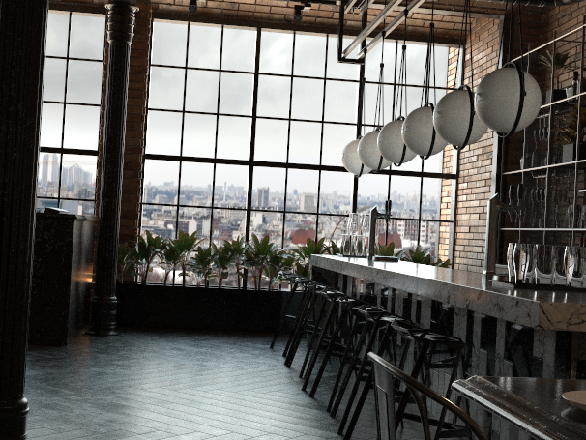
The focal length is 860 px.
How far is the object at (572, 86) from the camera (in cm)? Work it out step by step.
Opposite edges: (573, 71), (572, 97)
Physical span: about 22.9 cm
Span in the image = sqrt((573 - 572)^2 + (97 - 71)^2) = 26 px
Distance from the camera = focal length * physical span / span in the image = 860 * 22.9 / 26 = 757.5 cm
